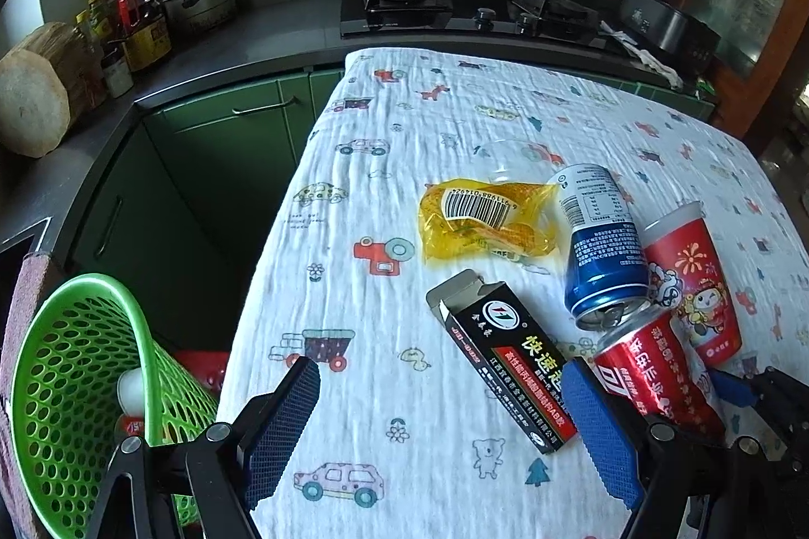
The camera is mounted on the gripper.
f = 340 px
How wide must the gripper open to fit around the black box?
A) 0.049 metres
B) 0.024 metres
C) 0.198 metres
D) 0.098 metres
A
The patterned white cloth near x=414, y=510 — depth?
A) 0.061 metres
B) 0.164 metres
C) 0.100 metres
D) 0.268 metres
B
